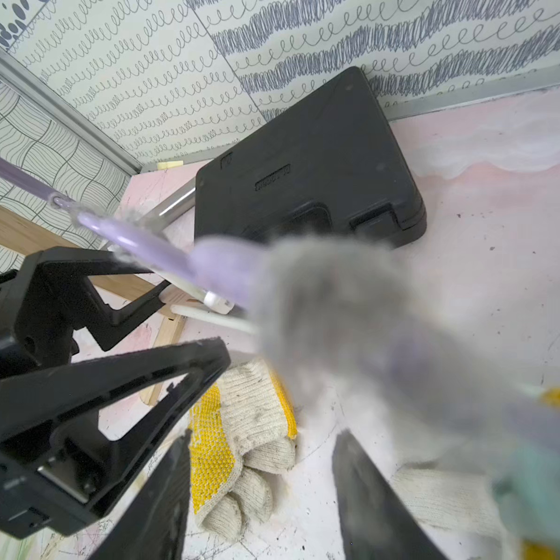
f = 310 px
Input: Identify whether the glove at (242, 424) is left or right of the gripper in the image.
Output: left
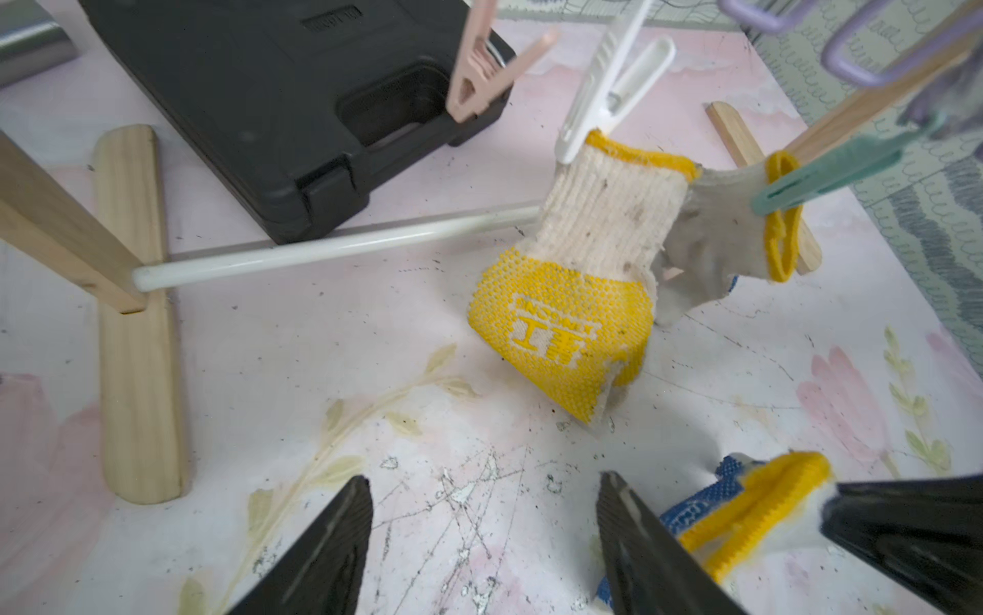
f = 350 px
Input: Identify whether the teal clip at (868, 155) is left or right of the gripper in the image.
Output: right
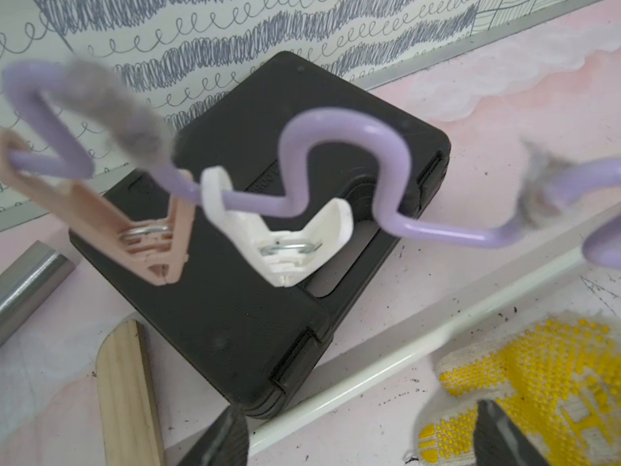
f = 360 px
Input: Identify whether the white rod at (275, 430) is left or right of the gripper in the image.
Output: left
